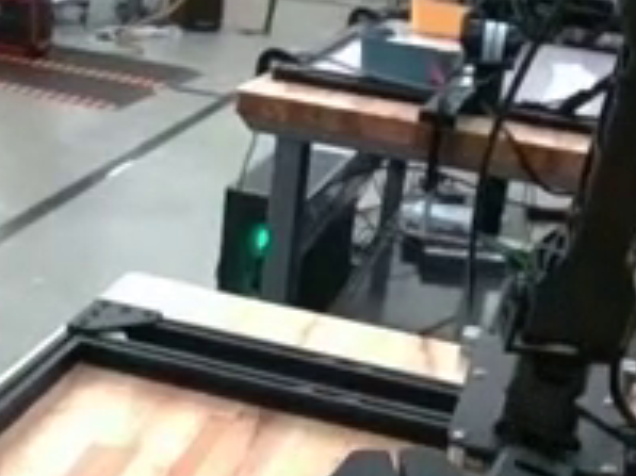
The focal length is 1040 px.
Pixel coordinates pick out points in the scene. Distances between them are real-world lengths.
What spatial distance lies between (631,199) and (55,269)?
263.4 cm

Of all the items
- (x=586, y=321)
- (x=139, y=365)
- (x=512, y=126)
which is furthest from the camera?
(x=512, y=126)

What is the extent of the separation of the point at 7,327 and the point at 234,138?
196.1cm

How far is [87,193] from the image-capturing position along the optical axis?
12.220ft

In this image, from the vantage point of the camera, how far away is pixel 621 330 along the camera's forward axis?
2.289 ft

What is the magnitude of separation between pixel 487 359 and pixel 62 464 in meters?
0.349

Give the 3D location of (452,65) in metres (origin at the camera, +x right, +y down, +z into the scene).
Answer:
(0.241, -0.308, 1.898)

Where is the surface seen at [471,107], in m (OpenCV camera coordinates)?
(0.258, -0.218, 1.771)

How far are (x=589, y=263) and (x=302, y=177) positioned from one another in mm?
1280

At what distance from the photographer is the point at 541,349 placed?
729 mm

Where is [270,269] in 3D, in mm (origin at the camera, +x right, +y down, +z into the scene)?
(-94, 65, 2025)

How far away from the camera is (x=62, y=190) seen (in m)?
3.735

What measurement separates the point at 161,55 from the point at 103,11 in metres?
0.699

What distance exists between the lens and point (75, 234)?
11.040 feet

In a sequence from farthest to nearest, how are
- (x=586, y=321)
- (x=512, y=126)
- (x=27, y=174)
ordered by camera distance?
1. (x=27, y=174)
2. (x=512, y=126)
3. (x=586, y=321)

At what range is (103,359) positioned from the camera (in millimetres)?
827

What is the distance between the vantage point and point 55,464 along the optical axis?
2.276 ft

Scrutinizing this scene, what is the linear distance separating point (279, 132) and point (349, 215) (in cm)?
74.8

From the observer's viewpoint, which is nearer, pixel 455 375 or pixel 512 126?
pixel 455 375

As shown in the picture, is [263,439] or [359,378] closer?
[263,439]

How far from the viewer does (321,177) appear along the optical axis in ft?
7.059

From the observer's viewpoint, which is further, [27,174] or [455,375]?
[27,174]

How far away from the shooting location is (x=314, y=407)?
31.04 inches
